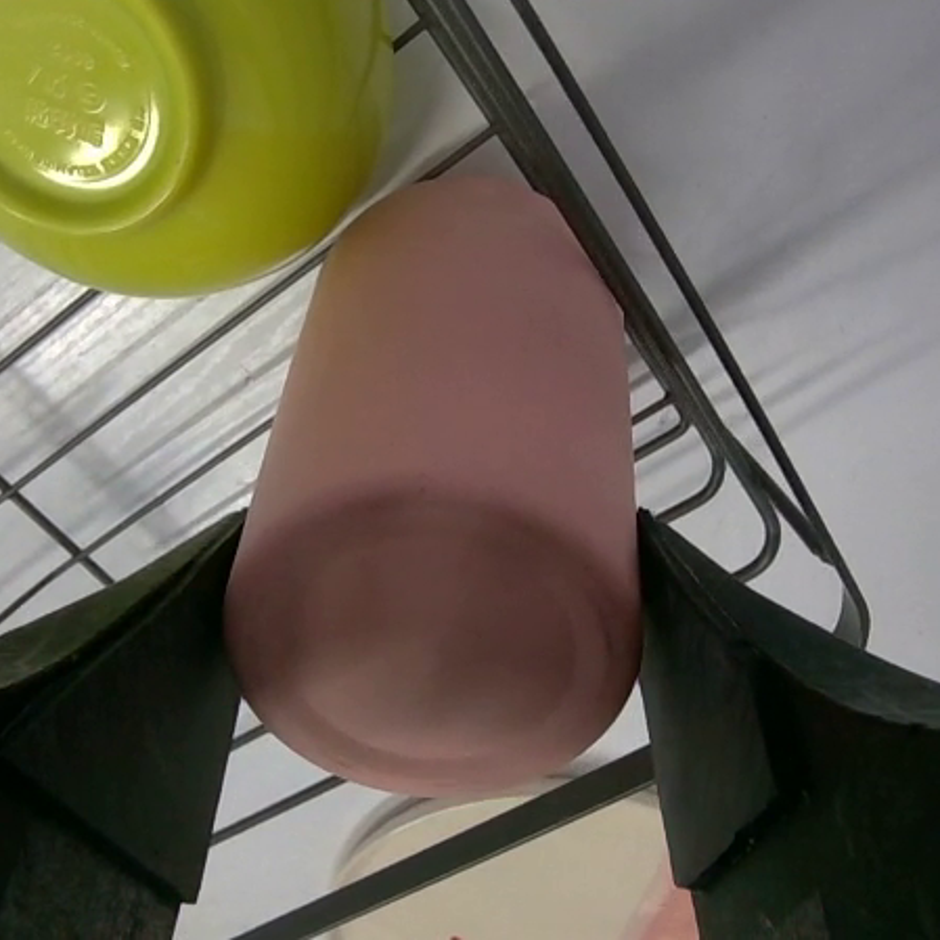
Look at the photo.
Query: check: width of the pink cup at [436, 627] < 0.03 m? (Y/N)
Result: N.
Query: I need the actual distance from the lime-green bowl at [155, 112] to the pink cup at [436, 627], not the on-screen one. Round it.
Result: That's roughly 0.11 m.
